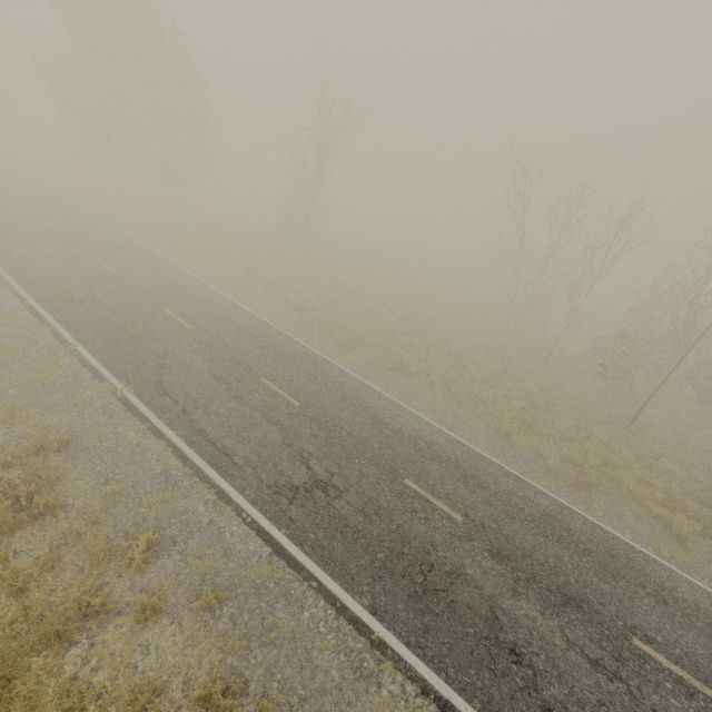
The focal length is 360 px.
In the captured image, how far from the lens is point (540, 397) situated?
17562 millimetres

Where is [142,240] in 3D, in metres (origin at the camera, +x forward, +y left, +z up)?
(21.84, 13.07, 7.07)

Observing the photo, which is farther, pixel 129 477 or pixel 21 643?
pixel 129 477

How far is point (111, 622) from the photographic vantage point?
578 cm

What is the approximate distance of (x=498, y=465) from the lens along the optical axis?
39.6ft

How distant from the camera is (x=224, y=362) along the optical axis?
12594mm

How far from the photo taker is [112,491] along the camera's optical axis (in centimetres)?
768

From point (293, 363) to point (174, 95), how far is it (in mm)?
30311

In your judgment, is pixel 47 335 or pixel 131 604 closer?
pixel 131 604

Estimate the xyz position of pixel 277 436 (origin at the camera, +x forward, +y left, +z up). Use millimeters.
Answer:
(10148, 2236, -2299)

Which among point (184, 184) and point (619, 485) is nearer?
point (619, 485)

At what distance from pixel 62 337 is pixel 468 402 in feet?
49.1

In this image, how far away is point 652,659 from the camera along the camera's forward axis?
24.6 ft

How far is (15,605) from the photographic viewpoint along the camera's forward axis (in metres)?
5.68

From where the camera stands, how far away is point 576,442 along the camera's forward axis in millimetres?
15438

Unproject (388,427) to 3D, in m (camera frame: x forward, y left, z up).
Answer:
(12.02, -1.11, -2.42)

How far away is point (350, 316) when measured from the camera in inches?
776

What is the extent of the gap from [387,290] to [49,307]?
19988 millimetres

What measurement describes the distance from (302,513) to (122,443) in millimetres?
4782

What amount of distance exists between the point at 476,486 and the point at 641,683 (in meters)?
4.89

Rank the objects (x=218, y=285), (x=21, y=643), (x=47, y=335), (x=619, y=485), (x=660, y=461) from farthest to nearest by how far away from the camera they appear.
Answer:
(x=218, y=285) → (x=660, y=461) → (x=619, y=485) → (x=47, y=335) → (x=21, y=643)

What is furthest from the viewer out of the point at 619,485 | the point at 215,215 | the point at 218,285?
the point at 215,215
